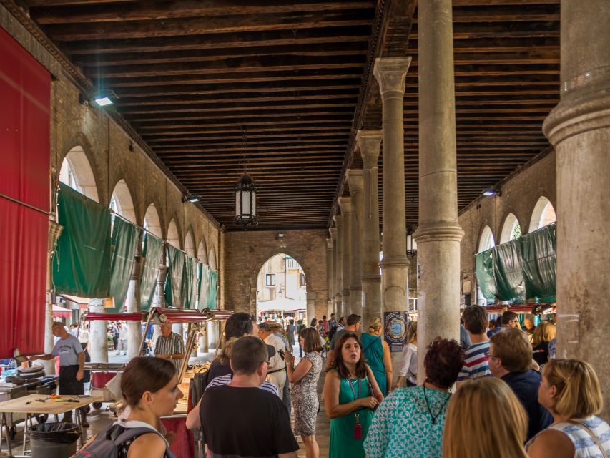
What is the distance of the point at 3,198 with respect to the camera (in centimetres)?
779

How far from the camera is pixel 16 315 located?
8093mm

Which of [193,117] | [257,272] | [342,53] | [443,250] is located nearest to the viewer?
[443,250]

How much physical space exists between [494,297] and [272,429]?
60.3 feet

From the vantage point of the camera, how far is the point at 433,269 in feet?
20.1

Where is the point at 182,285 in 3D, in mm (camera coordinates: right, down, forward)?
(-3921, 1799, 19819)

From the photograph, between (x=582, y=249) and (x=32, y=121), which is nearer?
(x=582, y=249)

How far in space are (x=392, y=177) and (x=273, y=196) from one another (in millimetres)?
13169

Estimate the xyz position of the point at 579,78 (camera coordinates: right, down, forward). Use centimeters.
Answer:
(113, -62, 258)

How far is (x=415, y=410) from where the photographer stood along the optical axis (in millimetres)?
2932

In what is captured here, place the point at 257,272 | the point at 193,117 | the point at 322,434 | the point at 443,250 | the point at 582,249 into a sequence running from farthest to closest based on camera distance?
the point at 257,272 → the point at 193,117 → the point at 322,434 → the point at 443,250 → the point at 582,249

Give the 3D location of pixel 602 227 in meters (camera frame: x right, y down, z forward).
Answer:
(1.18, -0.01, 2.49)

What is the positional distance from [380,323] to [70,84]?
6.80m

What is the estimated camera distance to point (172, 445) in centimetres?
574

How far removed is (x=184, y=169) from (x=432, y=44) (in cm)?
1245

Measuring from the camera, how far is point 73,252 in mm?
10218

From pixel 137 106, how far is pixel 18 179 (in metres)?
4.62

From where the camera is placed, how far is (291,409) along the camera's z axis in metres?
9.51

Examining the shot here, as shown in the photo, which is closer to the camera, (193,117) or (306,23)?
(306,23)

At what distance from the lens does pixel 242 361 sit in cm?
325

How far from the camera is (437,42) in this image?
6257 mm

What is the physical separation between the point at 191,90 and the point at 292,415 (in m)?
6.17
